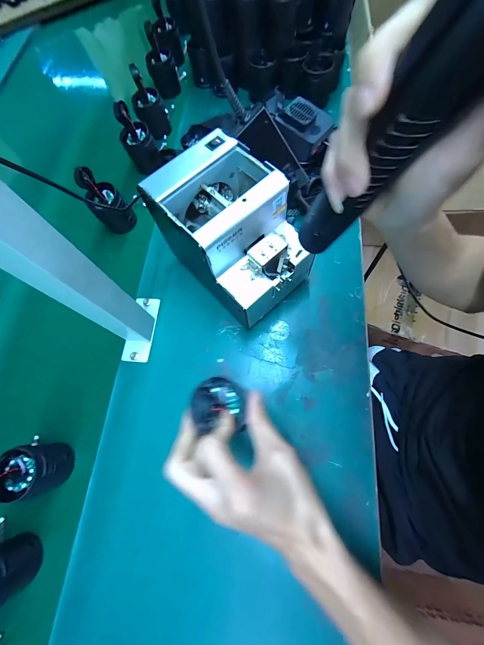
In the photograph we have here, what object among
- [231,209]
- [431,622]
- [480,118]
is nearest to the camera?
[480,118]

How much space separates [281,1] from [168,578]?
0.874 m

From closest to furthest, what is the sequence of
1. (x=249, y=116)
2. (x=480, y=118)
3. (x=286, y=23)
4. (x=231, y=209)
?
(x=480, y=118)
(x=231, y=209)
(x=249, y=116)
(x=286, y=23)

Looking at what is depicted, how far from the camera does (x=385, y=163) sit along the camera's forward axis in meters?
0.152

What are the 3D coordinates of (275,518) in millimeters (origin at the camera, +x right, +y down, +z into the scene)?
(24, 142, 194)

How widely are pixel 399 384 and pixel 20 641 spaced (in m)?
0.611

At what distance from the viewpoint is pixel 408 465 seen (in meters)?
0.410

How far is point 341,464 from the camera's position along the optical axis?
0.324 metres

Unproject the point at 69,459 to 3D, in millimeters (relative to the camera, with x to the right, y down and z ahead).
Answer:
(-218, 173, 338)

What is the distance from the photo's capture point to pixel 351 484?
1.027 ft

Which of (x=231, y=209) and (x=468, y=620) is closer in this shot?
(x=231, y=209)

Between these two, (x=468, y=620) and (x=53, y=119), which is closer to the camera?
(x=468, y=620)

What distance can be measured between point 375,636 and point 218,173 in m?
0.447

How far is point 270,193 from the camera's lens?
0.291 m

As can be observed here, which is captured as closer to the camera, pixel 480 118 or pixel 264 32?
pixel 480 118

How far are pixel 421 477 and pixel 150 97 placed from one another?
2.595 ft

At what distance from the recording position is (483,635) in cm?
57.9

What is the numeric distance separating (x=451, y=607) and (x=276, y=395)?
2.640 feet

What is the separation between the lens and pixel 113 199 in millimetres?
433

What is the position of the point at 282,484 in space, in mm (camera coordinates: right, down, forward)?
(31, 121, 201)

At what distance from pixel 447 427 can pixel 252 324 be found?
0.325m

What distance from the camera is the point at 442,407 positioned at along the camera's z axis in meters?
0.407

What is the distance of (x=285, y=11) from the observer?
0.461 m
